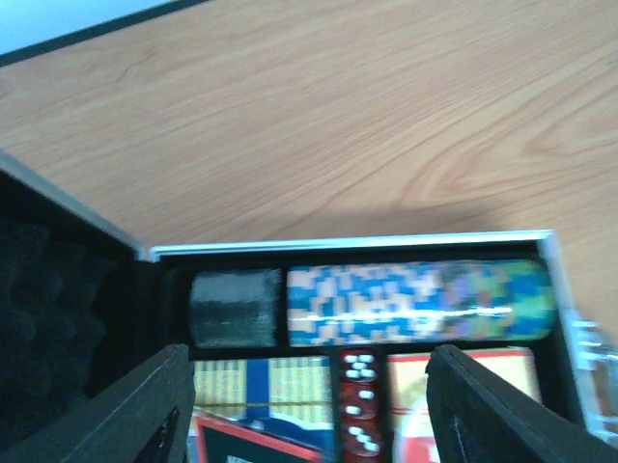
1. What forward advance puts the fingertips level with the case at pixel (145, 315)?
7.1 centimeters forward.
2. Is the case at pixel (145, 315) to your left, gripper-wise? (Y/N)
Y
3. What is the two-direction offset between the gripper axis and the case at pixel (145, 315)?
7.7 centimeters left, 3.7 centimeters down.
